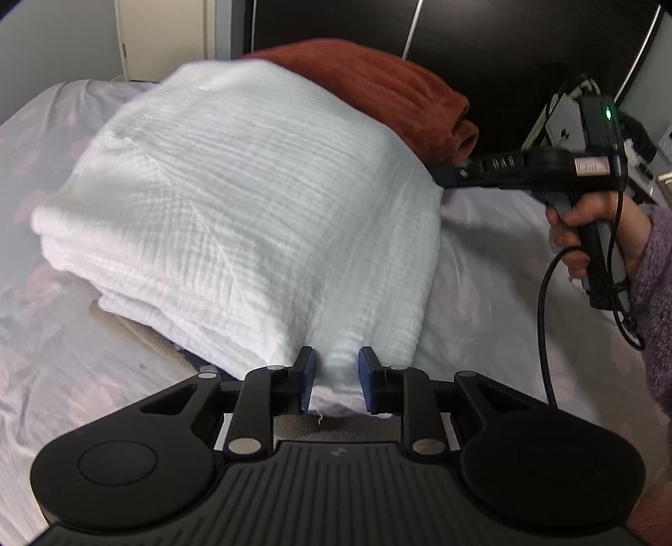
- Estimate the distance between the camera and the dark wardrobe located at (504, 51).
- 83.0 cm
- Can you tell if the white crinkled garment located at (235, 202) is more than 20 cm away from the camera?
- No
- Which object has the greater depth, the spot at (483, 389) or the fleece located at (377, 84)?
- The fleece located at (377, 84)
- 10 cm — is the spot at (290, 304) closer than that to the camera?
- No
- Now find how far the white crinkled garment located at (235, 202) is from the dark wardrobe located at (504, 51).
- 127.6 cm
- Now determine: the spot at (148, 365) or the spot at (497, 330), which is farther from the camera?
- The spot at (497, 330)
- What is the distance between the camera and the spot at (398, 162)?
- 22.1 cm
